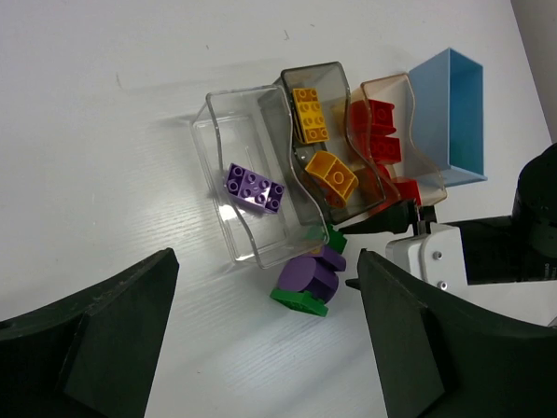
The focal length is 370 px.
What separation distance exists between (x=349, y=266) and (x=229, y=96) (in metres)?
0.241

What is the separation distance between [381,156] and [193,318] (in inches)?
11.59

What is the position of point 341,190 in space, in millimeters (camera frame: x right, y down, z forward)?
(69, -20, 399)

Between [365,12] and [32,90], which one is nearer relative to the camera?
[32,90]

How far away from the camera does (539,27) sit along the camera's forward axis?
0.719 meters

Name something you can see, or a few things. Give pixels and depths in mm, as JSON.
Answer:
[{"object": "purple brick", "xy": [254, 187], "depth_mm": 370}]

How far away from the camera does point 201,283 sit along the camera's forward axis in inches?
14.00

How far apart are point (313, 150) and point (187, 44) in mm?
182

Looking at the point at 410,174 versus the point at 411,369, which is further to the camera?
the point at 410,174

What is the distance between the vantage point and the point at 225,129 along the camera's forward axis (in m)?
0.388

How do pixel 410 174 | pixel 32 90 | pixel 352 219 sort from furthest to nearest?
pixel 410 174
pixel 352 219
pixel 32 90

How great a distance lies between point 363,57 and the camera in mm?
497

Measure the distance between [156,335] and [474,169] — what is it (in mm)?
485

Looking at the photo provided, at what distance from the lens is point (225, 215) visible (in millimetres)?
376

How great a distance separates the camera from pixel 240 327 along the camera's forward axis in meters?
0.369

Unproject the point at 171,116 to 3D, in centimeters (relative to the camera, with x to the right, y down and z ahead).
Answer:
(-10.6, -9.2, 36.2)

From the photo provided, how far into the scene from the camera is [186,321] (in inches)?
13.56

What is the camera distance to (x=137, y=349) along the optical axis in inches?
4.36
